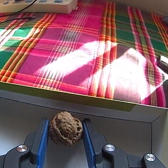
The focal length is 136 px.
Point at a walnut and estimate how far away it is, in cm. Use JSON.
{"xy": [65, 129], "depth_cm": 10.1}
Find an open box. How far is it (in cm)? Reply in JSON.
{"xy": [161, 117], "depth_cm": 10.6}
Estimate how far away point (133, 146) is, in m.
0.116
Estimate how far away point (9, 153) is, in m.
0.072
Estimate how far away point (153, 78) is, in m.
0.166
